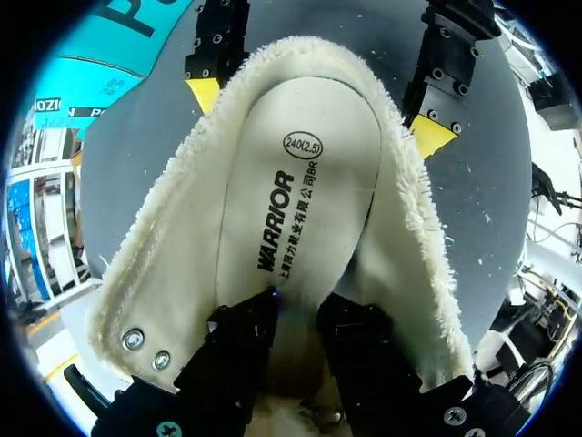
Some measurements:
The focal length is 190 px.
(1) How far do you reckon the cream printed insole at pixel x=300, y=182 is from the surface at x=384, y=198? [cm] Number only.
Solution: 3.6
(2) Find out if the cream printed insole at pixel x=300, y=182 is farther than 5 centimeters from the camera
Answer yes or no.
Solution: Yes.
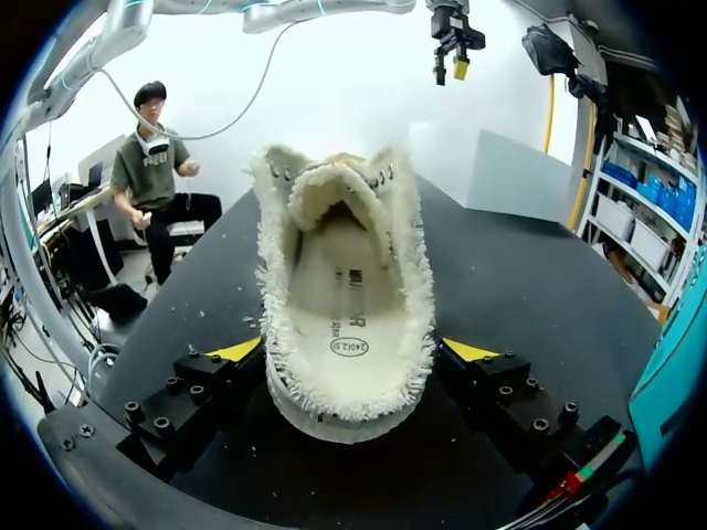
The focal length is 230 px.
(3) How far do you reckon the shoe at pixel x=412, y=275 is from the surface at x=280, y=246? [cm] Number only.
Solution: 6.2
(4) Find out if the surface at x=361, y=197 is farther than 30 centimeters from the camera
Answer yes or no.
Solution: No.
